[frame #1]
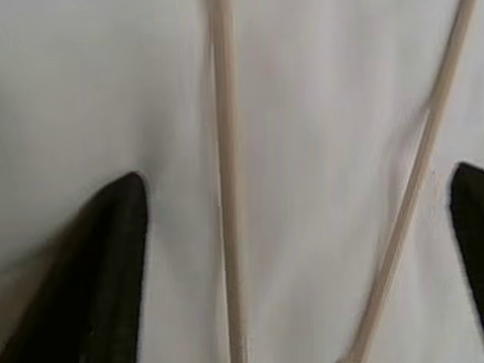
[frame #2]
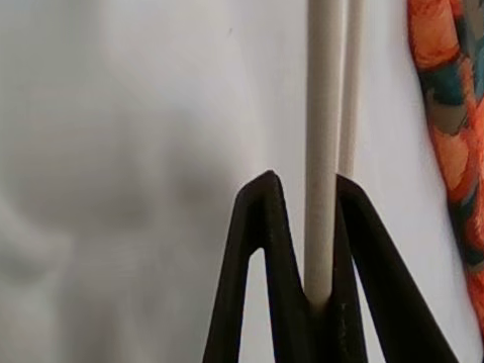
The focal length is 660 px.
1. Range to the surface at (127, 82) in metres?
roughly 0.11 meters
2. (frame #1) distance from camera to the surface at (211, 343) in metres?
roughly 0.14 meters
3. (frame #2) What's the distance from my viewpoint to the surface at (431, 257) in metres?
roughly 0.26 meters
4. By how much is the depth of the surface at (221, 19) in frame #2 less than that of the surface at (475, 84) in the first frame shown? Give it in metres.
0.07 meters
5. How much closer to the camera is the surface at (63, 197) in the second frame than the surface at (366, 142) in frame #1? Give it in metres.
0.06 meters
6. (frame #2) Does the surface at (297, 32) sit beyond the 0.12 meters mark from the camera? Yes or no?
yes
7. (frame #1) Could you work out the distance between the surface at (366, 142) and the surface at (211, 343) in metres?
roughly 0.06 meters
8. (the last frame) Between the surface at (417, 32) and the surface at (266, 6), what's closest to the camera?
the surface at (266, 6)
